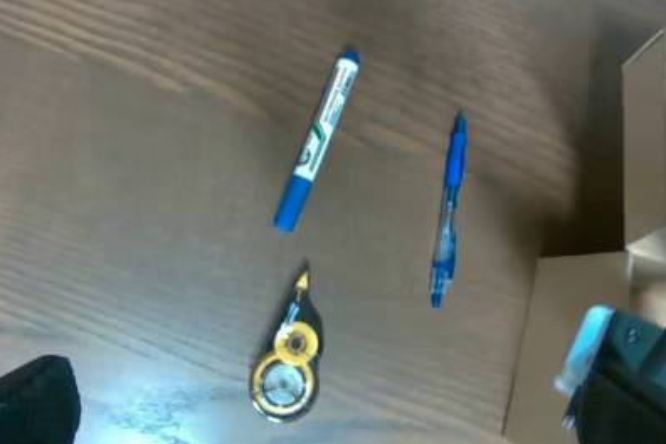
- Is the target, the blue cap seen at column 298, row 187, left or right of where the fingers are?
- left
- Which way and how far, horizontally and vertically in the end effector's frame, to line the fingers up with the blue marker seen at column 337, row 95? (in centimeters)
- right: 1.0 cm, down: 3.7 cm
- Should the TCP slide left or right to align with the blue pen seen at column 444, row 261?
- right
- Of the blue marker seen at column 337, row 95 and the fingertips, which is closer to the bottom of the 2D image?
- the fingertips
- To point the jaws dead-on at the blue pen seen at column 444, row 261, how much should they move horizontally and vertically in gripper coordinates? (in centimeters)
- right: 8.8 cm, down: 14.7 cm
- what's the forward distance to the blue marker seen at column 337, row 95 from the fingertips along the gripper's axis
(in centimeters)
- 31.4 cm
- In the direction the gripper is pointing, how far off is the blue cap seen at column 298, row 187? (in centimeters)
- 27.4 cm
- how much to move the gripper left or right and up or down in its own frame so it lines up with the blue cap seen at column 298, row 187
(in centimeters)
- left: 1.8 cm, down: 9.1 cm
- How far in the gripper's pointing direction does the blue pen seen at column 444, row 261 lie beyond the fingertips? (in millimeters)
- 265 mm
